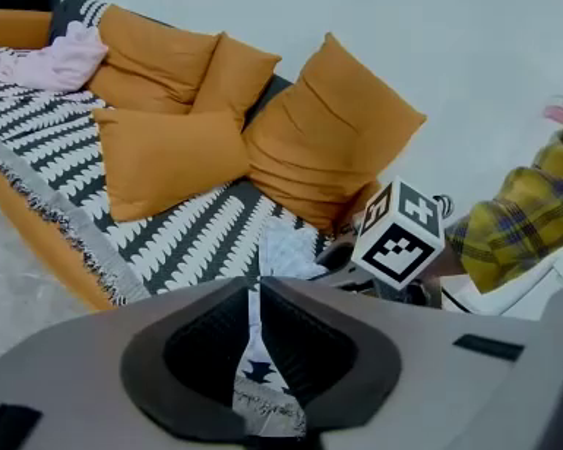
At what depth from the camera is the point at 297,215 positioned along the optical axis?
620 millimetres

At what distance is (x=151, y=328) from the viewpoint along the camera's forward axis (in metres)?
0.06

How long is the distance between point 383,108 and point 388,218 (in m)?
0.51

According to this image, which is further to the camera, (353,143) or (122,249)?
(353,143)

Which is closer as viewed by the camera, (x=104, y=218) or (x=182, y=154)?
(x=104, y=218)

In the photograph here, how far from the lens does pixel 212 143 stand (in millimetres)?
431

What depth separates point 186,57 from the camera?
0.46 metres

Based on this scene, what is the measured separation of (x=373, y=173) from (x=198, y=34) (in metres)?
0.67

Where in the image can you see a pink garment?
(57, 62)

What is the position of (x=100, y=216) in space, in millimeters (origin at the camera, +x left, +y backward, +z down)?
(290, -293, 1)

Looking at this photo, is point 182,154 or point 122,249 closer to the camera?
point 122,249

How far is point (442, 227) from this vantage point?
20.3 centimetres

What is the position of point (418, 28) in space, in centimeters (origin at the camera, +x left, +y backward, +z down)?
(-47.2, -47.9, -59.0)

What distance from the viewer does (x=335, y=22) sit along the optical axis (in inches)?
19.96

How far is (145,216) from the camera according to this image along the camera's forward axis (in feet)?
1.12

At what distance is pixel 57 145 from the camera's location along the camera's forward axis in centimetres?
29.8

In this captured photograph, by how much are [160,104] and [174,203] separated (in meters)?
0.35

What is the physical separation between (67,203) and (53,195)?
3.5cm
